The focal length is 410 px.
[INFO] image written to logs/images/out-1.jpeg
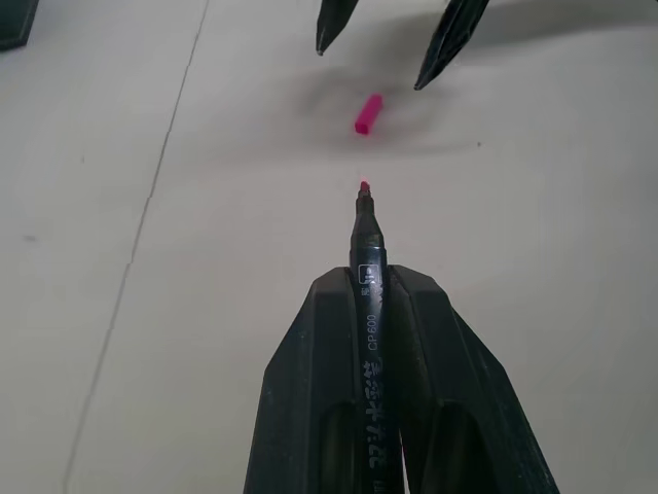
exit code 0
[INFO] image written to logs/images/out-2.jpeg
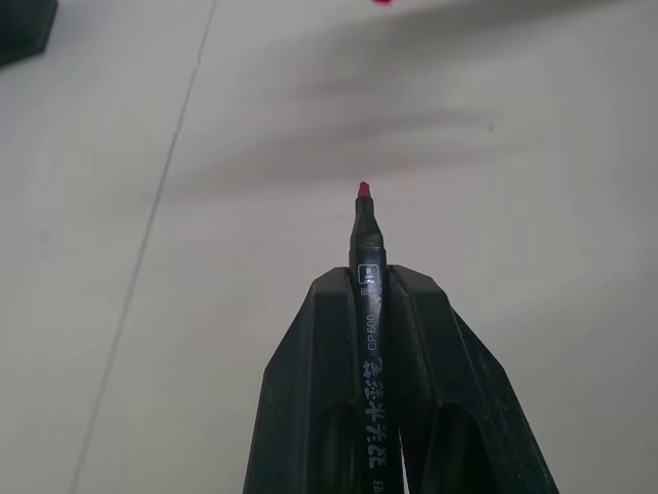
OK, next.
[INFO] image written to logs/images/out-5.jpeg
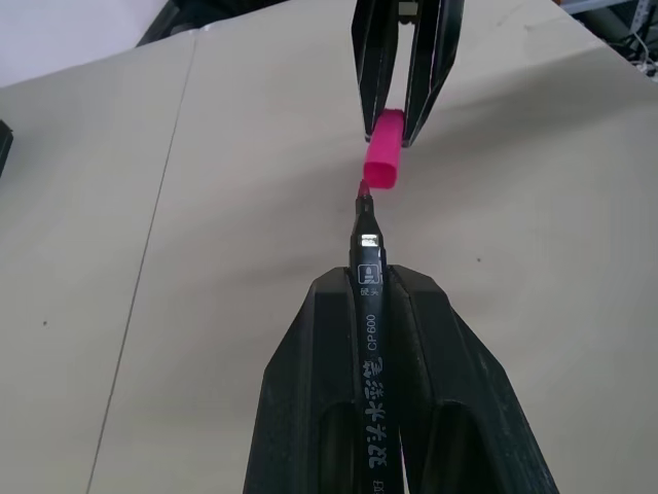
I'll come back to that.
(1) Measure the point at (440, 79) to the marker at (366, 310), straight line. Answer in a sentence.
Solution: That's roughly 9.5 cm.
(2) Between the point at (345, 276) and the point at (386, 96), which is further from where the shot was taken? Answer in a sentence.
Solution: The point at (386, 96) is further.
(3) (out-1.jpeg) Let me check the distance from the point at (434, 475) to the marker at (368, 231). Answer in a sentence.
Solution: I'd say 5.3 cm.
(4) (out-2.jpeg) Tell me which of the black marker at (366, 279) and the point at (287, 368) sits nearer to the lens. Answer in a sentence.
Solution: It looks like the point at (287, 368) is nearer.
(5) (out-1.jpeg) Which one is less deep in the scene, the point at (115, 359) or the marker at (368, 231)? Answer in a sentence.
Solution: The marker at (368, 231) is closer to the camera.
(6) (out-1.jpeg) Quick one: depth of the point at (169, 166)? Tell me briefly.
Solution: Depth: 31.4 cm.
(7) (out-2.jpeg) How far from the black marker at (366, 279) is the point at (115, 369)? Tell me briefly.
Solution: ~21.8 cm
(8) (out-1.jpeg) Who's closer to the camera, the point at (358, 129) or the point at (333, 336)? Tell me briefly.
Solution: the point at (333, 336)
